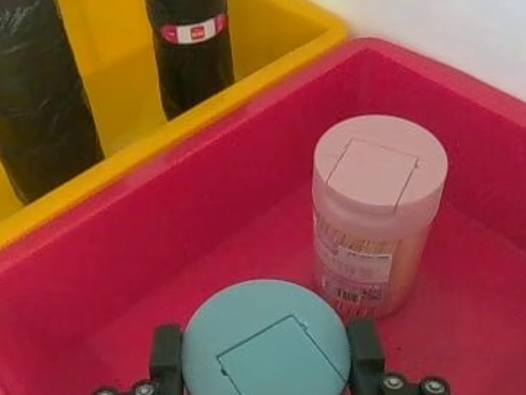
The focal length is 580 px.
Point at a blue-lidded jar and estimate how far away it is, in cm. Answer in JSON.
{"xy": [263, 354], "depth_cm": 15.6}
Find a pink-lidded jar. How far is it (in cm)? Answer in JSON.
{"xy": [375, 209], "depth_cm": 20.1}
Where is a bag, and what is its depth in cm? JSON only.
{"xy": [0, 41], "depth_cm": 23.3}
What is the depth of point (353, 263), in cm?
22.8
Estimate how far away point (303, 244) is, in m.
0.29
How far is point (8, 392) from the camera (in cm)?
18.2
